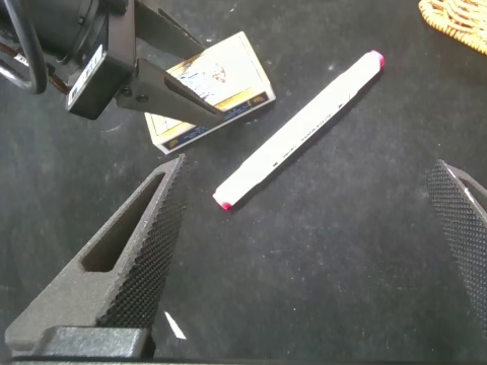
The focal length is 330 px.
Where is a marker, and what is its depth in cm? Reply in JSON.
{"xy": [333, 97], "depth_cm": 22.2}
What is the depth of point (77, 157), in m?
0.27
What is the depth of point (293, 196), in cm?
21.6
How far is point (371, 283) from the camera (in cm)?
18.6
